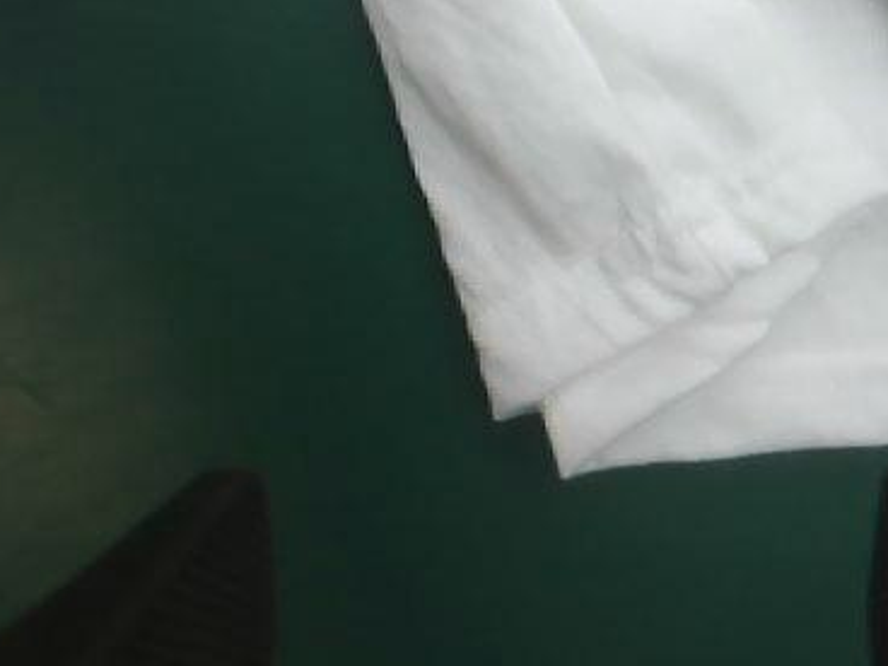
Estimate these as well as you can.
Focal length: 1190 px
[INFO] sideways and up-down fingertip shift to the T-shirt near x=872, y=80: 2.2 inches right; 0.8 inches up
[INFO] the T-shirt ahead of fingertips along the gripper's axis: 4.5 inches
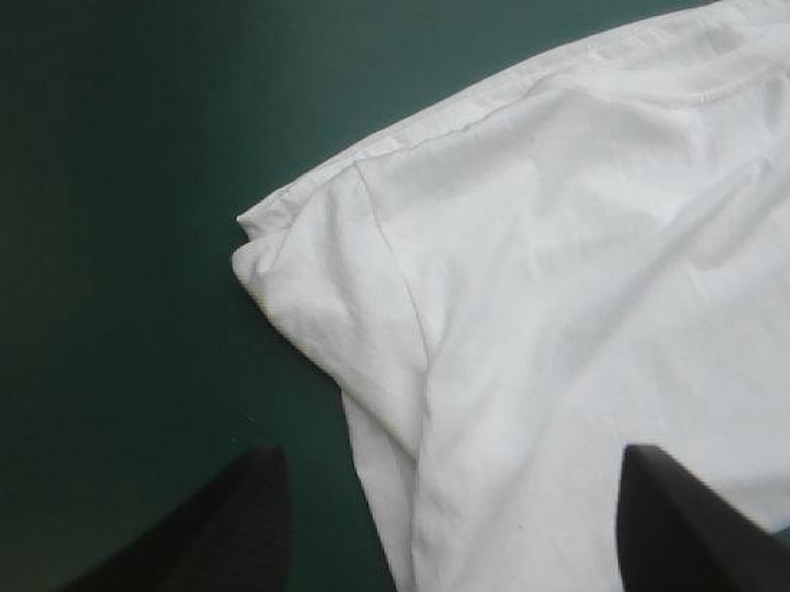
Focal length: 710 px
[INFO] the T-shirt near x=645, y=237 ahead of fingertips along the gripper's axis: 11.4 inches
